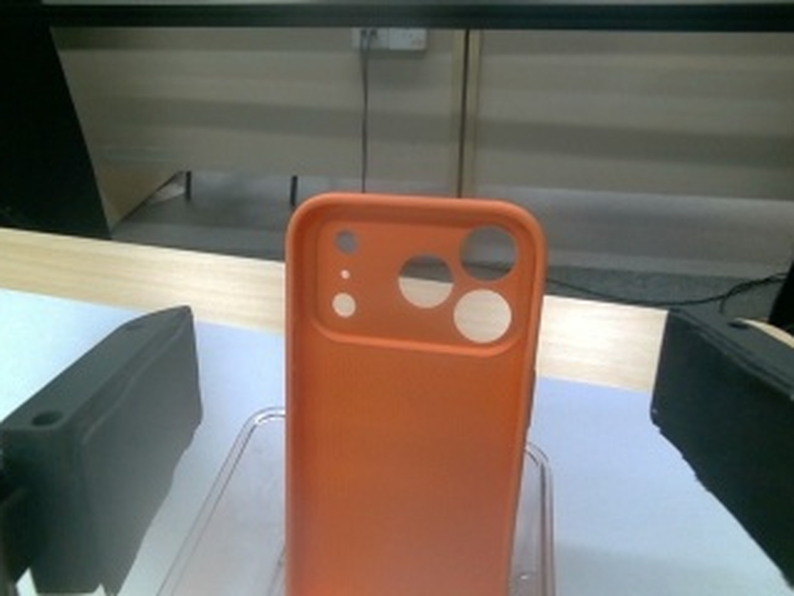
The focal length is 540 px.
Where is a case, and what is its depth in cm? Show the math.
Location: (413, 423)
Endpoints: (286, 394), (532, 394)
Apparent size = 532 - 286 = 246 px
Real size ≈ 7.6 cm
Distance from the camera = focal length * real size / apparent size = 540 * 7.6 / 246 = 16.7 cm
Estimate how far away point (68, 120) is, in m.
1.175
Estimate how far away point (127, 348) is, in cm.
8.1
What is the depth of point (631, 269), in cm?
156.2
